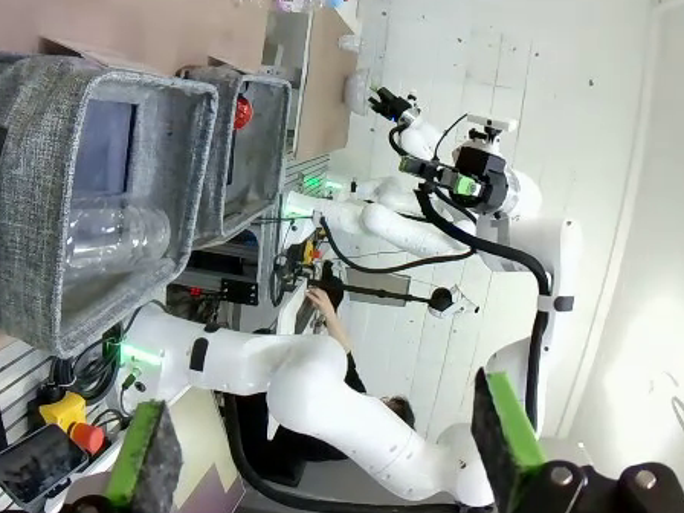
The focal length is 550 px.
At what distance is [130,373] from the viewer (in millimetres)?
891

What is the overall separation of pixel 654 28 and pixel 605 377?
2248mm

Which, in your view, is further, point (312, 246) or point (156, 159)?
point (312, 246)

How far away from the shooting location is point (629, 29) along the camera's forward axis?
117.10 inches

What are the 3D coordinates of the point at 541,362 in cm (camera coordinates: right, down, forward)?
(31.9, 16.8, 83.6)

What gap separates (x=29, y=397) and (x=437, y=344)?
3.26m

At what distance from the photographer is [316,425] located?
2.728ft

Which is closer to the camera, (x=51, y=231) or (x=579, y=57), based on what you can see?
(x=51, y=231)

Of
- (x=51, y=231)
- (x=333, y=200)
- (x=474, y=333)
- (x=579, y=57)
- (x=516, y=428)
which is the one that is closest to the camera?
(x=516, y=428)

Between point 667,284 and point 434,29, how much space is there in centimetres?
203.7

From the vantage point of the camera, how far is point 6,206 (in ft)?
1.09

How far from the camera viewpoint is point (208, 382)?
0.90 metres

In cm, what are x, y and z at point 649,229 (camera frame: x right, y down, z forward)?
(181.7, -15.4, 291.9)

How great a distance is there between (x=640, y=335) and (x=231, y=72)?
292.0 centimetres

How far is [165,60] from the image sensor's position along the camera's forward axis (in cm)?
63.8

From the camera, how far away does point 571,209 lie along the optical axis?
3.36 metres

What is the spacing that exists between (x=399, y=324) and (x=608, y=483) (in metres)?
3.68

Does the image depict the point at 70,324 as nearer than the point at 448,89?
Yes

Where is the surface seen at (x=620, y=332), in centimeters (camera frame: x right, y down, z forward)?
(173.6, 46.6, 312.7)

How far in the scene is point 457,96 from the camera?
3308 mm

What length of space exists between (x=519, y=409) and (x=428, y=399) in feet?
12.75

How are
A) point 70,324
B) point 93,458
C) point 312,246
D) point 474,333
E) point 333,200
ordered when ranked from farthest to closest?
point 474,333 > point 312,246 > point 333,200 > point 93,458 > point 70,324

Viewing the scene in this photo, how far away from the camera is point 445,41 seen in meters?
3.23
